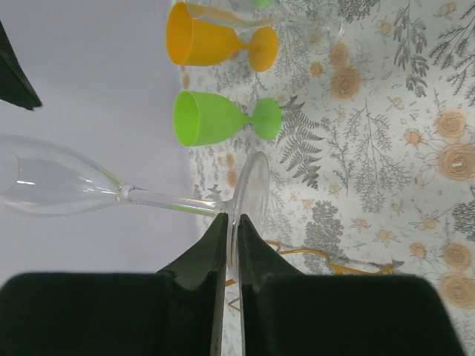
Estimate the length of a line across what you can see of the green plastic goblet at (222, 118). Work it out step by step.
Real size ≈ 18.5 cm
Edges: (173, 118), (281, 118)
Size in pixels = 281 − 173 = 108 px
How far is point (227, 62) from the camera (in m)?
0.593
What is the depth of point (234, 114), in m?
0.443
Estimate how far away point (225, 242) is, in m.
0.103
